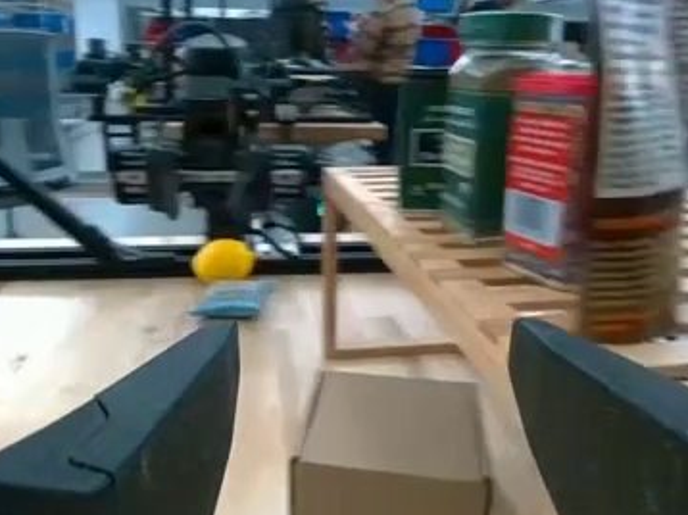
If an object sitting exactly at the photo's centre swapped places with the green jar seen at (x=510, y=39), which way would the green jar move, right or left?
left
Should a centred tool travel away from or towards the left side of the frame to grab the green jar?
away from
